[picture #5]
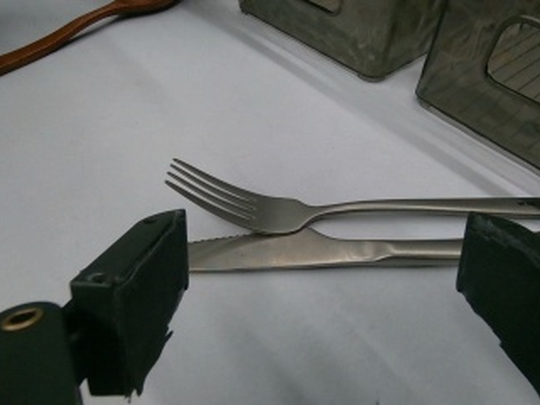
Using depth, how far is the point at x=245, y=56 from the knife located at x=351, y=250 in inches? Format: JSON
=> {"value_in": 6.7}
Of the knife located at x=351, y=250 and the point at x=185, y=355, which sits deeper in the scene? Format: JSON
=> {"value": "knife located at x=351, y=250"}
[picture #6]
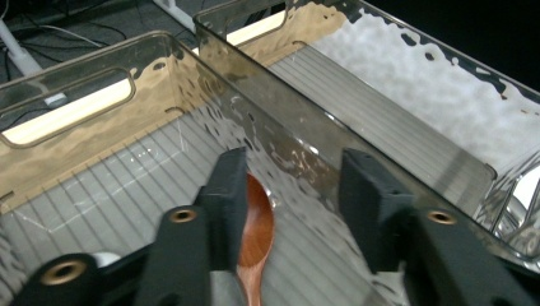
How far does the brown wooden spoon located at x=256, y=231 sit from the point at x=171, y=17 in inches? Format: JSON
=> {"value_in": 63.1}
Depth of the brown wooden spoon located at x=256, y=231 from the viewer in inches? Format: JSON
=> {"value_in": 7.0}
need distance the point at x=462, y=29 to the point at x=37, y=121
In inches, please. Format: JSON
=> {"value_in": 18.9}
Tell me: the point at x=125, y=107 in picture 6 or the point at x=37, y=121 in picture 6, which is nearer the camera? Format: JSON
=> {"value": "point at x=37, y=121 in picture 6"}
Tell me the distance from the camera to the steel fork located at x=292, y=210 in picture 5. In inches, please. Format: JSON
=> {"value_in": 6.6}
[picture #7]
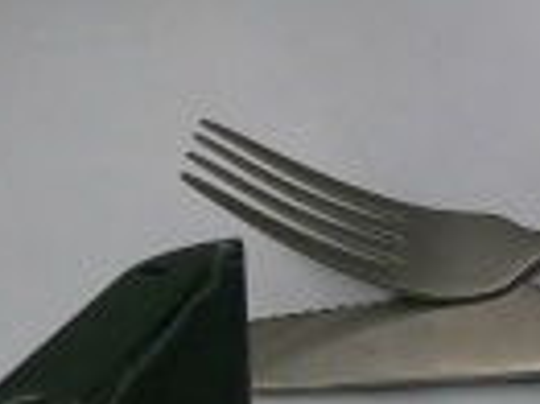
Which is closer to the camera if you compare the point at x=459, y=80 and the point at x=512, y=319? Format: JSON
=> {"value": "point at x=512, y=319"}
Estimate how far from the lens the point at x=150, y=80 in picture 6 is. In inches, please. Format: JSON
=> {"value_in": 8.5}
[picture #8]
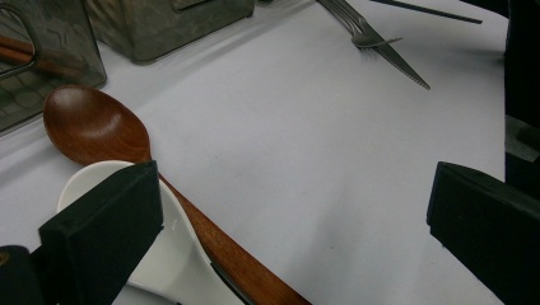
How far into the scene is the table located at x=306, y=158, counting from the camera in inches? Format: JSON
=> {"value_in": 7.0}
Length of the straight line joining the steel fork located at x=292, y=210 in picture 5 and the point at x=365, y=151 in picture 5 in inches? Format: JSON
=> {"value_in": 2.2}
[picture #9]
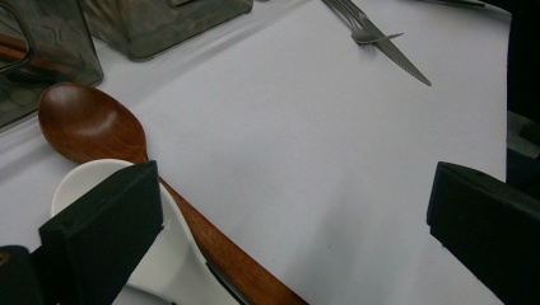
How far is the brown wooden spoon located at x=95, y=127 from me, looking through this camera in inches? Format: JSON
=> {"value_in": 5.8}
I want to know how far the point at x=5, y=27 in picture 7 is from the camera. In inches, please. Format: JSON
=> {"value_in": 9.5}
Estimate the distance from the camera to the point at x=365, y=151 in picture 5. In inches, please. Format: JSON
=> {"value_in": 7.6}
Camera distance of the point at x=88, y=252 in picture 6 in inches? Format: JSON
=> {"value_in": 6.9}
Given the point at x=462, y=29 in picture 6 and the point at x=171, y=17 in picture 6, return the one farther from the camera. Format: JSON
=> {"value": "point at x=171, y=17 in picture 6"}
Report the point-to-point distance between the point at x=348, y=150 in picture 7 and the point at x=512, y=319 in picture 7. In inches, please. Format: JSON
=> {"value_in": 2.2}
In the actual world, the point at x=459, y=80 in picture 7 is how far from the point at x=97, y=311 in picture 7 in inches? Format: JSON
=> {"value_in": 5.2}
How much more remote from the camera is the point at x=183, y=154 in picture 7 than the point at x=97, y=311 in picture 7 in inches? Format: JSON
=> {"value_in": 4.5}
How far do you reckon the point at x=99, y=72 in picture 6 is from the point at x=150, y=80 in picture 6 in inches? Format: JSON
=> {"value_in": 1.5}
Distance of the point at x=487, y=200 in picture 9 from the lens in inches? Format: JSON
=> {"value_in": 2.5}
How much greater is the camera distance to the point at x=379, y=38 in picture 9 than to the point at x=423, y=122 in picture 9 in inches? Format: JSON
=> {"value_in": 2.9}
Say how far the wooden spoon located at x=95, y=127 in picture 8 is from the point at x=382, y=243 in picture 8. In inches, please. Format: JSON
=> {"value_in": 6.5}
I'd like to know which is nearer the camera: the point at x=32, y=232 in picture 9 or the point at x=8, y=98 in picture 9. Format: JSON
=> {"value": "point at x=32, y=232 in picture 9"}
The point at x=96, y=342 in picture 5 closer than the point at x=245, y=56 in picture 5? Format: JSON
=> {"value": true}
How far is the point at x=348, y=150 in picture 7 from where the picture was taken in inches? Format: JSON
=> {"value_in": 7.4}
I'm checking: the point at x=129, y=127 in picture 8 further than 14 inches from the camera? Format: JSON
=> {"value": false}
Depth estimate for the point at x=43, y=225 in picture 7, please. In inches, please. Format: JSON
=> {"value_in": 7.6}
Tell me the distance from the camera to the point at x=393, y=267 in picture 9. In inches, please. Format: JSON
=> {"value_in": 5.4}
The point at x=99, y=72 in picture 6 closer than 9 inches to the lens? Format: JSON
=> {"value": true}
